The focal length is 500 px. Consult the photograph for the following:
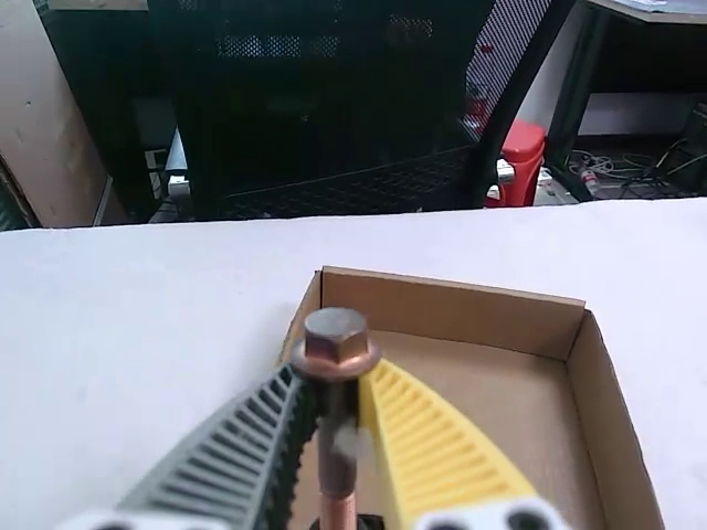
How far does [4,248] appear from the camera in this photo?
1.036 feet

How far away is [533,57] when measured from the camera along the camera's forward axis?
59.0cm

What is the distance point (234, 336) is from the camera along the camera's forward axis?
29.9 cm

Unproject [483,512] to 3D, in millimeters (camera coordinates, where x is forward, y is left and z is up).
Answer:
(79, -21, -39)

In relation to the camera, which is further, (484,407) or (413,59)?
(413,59)

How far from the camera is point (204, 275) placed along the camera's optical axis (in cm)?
33.8

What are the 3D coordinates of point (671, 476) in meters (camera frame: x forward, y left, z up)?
(0.287, -0.183, -0.122)

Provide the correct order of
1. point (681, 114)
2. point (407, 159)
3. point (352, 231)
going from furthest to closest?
point (681, 114) → point (407, 159) → point (352, 231)

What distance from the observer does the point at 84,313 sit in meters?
0.288

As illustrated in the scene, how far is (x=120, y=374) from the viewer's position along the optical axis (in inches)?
10.27

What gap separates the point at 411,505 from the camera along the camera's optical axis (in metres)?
0.083

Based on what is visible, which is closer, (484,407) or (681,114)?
(484,407)

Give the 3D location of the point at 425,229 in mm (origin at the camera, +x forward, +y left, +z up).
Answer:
(456, -66, 32)

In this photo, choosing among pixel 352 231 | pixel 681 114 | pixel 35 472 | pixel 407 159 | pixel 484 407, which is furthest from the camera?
pixel 681 114

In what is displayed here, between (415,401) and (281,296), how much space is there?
0.783 feet

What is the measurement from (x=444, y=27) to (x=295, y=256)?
0.341 m

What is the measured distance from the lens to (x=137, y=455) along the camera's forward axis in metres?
0.229

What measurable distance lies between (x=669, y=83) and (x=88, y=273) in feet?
6.589

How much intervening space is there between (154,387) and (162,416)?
19mm

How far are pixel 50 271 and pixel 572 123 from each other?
1.709 m

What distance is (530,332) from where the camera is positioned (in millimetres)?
314

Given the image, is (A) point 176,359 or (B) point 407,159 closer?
(A) point 176,359

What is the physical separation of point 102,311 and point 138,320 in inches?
0.84
